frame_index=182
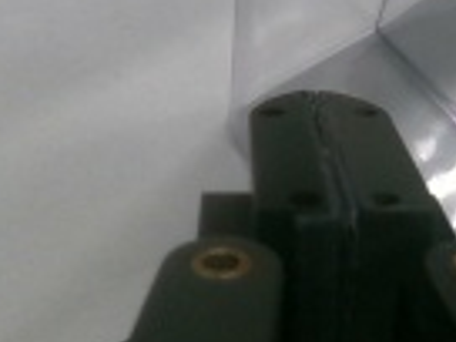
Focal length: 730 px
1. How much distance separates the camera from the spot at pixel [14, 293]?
0.127 m
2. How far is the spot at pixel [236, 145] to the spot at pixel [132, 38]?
0.034 m
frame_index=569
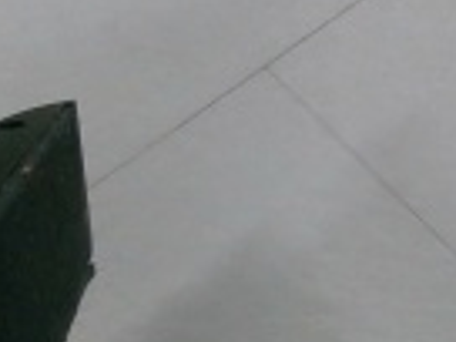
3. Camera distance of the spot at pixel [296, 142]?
0.151 m
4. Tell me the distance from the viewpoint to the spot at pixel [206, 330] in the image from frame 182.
0.070 m
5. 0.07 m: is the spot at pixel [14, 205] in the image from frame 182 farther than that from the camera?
yes
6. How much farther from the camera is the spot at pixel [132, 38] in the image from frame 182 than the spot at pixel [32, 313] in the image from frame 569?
0.067 m
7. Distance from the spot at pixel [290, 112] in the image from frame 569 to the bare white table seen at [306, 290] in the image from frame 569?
0.039 m
